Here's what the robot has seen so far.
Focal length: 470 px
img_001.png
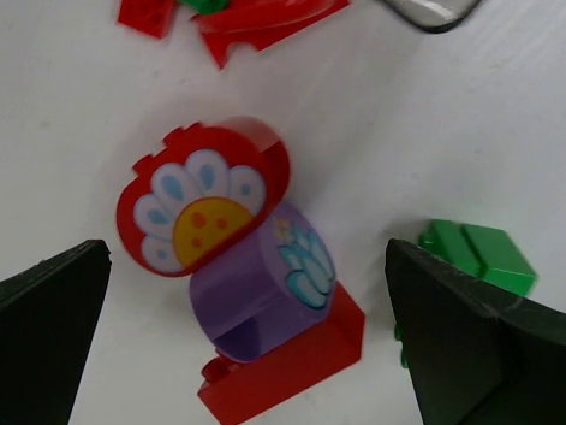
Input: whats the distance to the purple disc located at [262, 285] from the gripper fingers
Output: 1.3 centimeters, roughly.
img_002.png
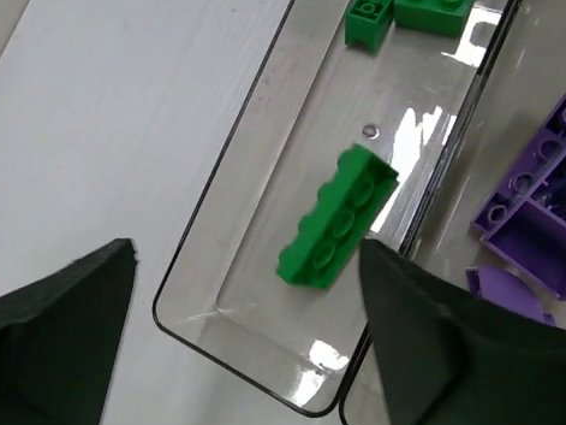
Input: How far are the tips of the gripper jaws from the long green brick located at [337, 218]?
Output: approx 6.7 centimeters
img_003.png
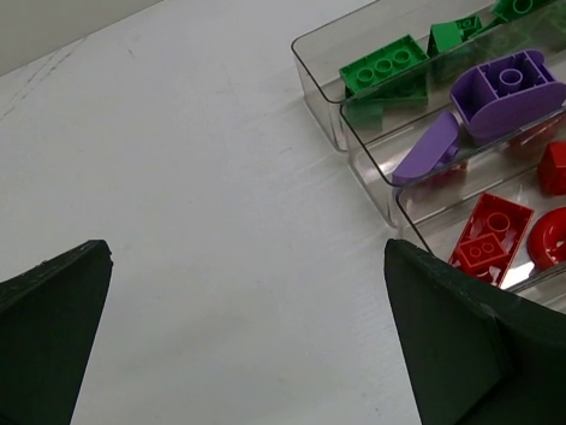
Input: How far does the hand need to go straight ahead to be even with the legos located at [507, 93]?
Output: Close to 15.6 centimeters.
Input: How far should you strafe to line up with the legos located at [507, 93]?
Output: Estimate: 16.2 centimeters right.
